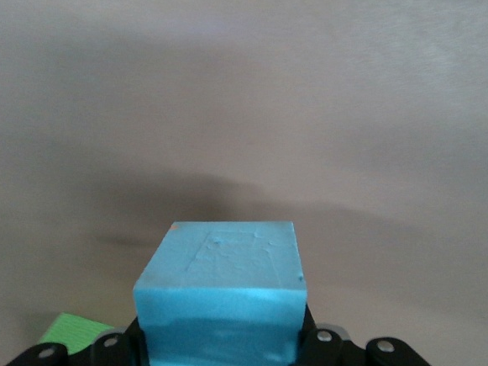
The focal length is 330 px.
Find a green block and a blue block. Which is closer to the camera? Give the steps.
Green block: at (78, 331), depth ~ 27.9 cm
Blue block: at (220, 293), depth ~ 10.8 cm
Depths: 10.8 < 27.9
Answer: blue block
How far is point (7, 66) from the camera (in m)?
0.208
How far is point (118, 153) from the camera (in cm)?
22.8
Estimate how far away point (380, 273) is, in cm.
25.6
